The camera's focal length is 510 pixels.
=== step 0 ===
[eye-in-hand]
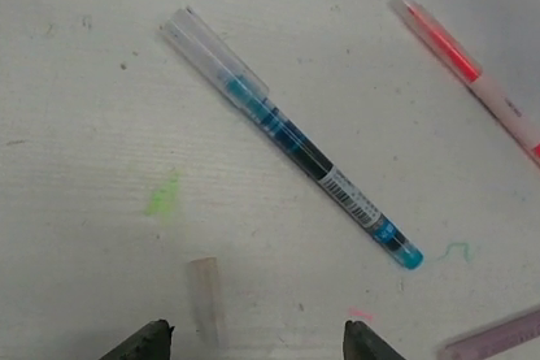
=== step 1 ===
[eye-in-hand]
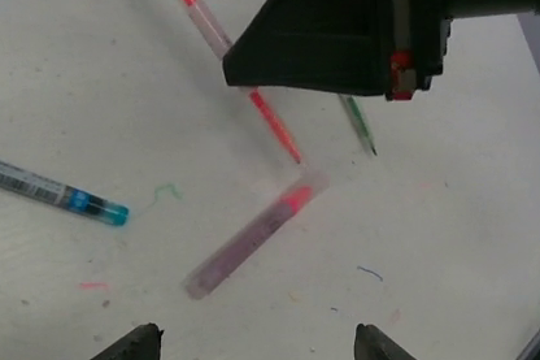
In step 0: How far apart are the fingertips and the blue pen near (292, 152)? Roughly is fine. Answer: 8 centimeters.
